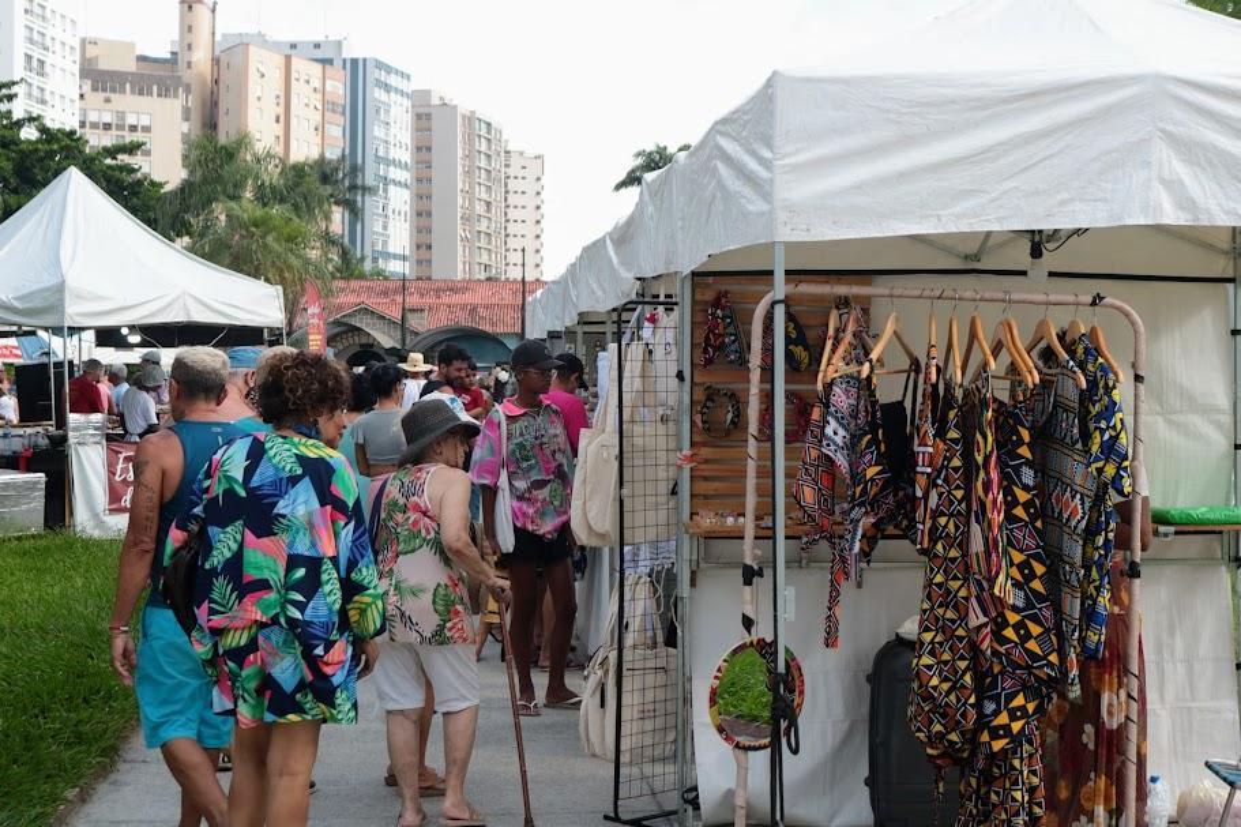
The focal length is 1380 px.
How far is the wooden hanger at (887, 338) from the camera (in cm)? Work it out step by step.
Edges: (894, 312), (865, 374)
Physical span ~ 23.3 cm
Apparent span = sqrt((894 - 865)**2 + (374 - 312)**2) = 68 px
Depth = focal length * physical span / apparent span = 1380 * 23.3 / 68 = 472.9 cm
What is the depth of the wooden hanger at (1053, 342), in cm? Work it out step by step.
Edges: (1042, 319), (1083, 390)
Physical span ~ 28.4 cm
Apparent span = sqrt((1083 - 1042)**2 + (390 - 319)**2) = 82 px
Depth = focal length * physical span / apparent span = 1380 * 28.4 / 82 = 478.0 cm
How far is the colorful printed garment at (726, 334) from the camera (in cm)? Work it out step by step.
Edges: (724, 291), (724, 363)
Physical span ~ 31.3 cm
Apparent span = 363 - 291 = 72 px
Depth = focal length * physical span / apparent span = 1380 * 31.3 / 72 = 599.9 cm
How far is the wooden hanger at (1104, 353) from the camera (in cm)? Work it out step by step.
Edges: (1091, 325), (1118, 384)
Physical span ~ 22.3 cm
Apparent span = sqrt((1118 - 1091)**2 + (384 - 325)**2) = 65 px
Depth = focal length * physical span / apparent span = 1380 * 22.3 / 65 = 473.4 cm
